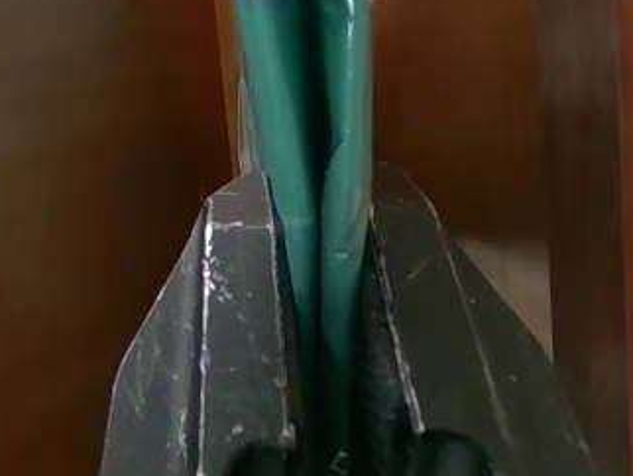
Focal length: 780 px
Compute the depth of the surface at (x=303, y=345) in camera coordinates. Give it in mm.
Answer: I'd say 74 mm.
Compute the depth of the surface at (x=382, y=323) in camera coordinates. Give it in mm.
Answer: I'd say 67 mm.
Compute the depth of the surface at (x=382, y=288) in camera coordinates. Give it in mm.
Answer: I'd say 69 mm.
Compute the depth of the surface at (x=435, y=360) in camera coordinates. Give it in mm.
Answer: I'd say 65 mm.
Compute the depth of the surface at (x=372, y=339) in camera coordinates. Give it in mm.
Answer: I'd say 69 mm.
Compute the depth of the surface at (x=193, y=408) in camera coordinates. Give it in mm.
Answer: I'd say 62 mm.
